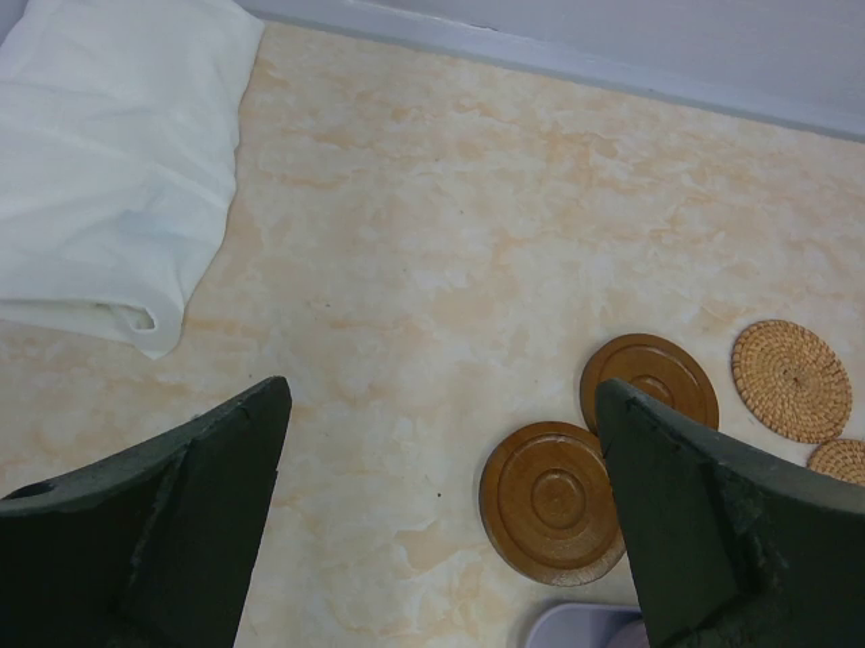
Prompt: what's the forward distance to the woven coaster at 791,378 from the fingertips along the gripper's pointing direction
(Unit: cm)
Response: 16.9 centimetres.

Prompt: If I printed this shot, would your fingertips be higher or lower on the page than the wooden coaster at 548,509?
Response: Higher.

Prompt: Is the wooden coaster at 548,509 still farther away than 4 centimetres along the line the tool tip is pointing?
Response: Yes.

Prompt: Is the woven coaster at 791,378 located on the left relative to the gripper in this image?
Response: No.

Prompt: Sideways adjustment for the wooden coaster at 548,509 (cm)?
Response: 7.3 centimetres to the right.

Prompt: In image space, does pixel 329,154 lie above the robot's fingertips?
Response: Yes.

